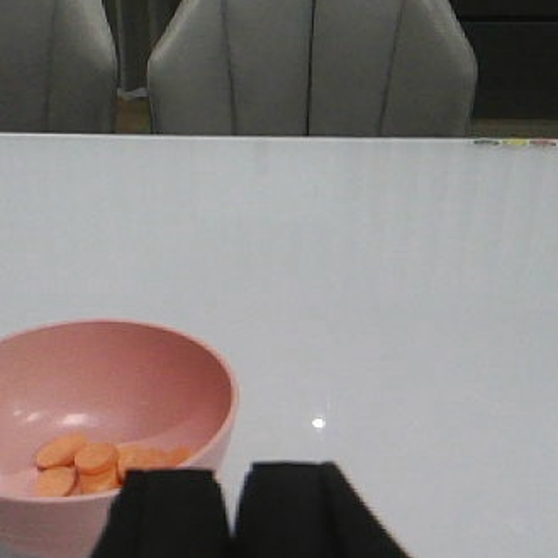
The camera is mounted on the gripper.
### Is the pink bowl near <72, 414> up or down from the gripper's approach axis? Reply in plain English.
Go down.

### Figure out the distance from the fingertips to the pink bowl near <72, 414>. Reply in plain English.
31.3 cm.

